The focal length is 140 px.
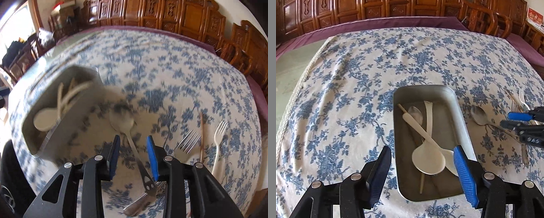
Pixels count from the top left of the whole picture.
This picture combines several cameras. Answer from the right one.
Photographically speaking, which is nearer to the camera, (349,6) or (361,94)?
(361,94)

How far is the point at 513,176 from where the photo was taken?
8.36 inches

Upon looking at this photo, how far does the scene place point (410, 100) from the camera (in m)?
0.31

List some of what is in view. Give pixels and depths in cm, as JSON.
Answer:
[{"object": "matte steel tray", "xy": [448, 117], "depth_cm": 30.0}]

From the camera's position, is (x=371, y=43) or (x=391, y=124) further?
(x=371, y=43)

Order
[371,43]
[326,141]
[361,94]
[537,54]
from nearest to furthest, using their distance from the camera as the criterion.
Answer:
[326,141] < [361,94] < [371,43] < [537,54]

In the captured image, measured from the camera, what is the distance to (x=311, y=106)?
1.028ft

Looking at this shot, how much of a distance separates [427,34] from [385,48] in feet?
0.70

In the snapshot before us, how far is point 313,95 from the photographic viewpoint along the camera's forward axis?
338 millimetres

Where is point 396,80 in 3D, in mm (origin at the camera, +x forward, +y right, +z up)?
(370, -36, 76)

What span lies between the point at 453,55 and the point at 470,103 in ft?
0.72

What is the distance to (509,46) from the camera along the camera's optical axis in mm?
587

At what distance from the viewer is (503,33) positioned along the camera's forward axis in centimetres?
69.8

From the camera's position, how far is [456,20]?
1.02 metres

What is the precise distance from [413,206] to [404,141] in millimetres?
121

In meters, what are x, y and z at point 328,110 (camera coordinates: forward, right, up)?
(0.311, -0.201, -0.002)

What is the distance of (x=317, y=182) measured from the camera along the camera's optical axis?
2.69 inches

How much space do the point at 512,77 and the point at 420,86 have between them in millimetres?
368
